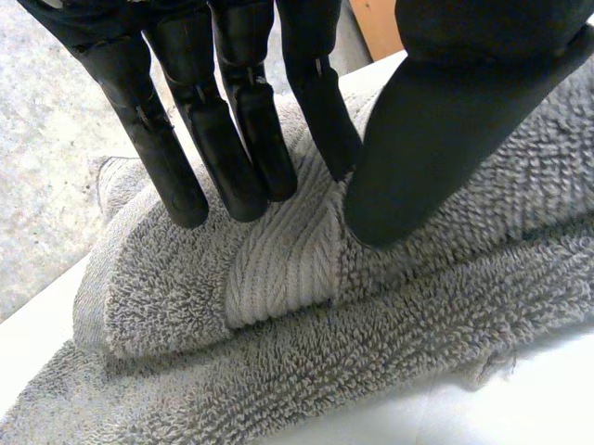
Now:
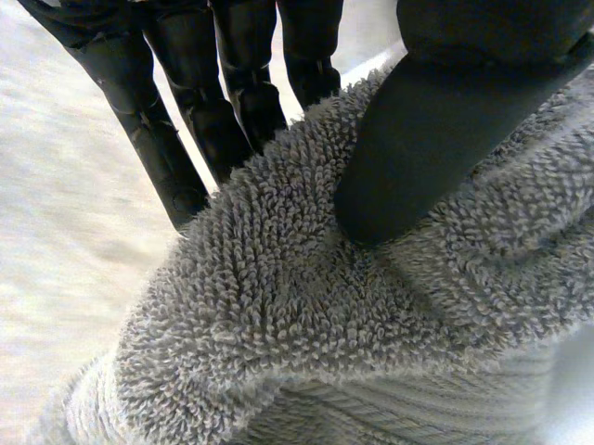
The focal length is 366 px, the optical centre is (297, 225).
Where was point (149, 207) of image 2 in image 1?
[16, 206]
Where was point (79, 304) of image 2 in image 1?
out of view
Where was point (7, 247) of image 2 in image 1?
out of view
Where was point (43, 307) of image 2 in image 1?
out of view
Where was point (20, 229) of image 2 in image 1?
out of view
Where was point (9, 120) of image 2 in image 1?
out of view
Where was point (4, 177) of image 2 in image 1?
out of view
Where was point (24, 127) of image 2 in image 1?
out of view
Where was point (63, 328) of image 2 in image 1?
out of view
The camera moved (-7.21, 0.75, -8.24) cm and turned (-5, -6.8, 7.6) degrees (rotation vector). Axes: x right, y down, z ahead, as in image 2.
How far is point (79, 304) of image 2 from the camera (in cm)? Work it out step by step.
Same point in image 1: out of view, so can't triangulate
Depth by eye ≈ 51.9 cm
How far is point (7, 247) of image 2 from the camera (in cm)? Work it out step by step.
Same point in image 1: out of view, so can't triangulate
Depth by eye ≈ 47.5 cm
